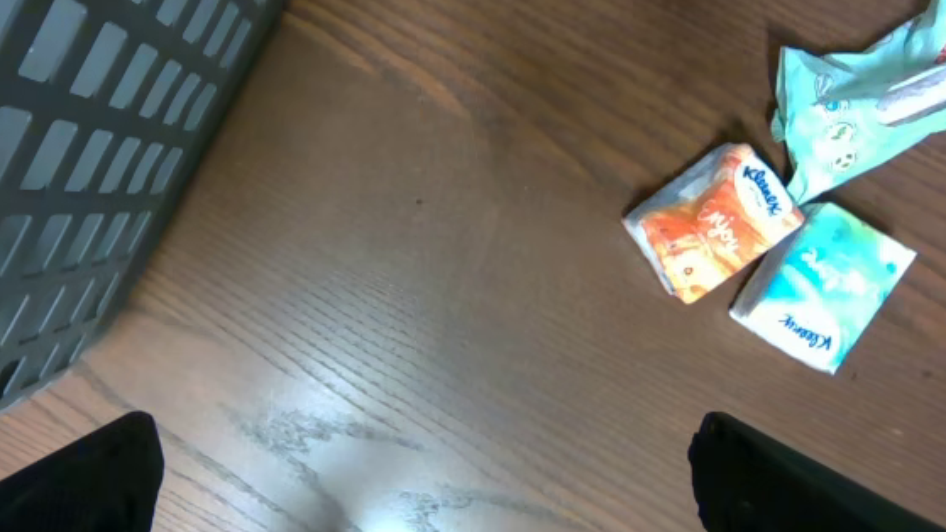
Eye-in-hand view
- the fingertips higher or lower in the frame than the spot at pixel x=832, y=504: higher
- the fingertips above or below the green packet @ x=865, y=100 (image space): below
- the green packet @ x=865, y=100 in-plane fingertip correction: 8 inches to the right, then 1 inch up
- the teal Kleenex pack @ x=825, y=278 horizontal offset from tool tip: 8 inches to the right
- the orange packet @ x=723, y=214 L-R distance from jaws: 6 inches to the right
